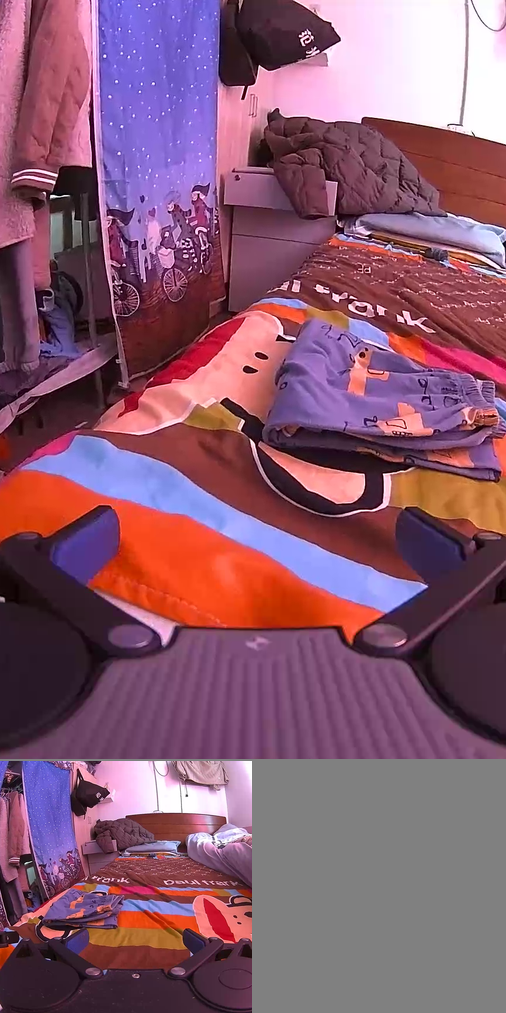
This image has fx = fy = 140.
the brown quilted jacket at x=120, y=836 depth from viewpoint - 1.55 m
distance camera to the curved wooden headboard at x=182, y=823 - 1.76 m
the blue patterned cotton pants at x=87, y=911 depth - 0.37 m
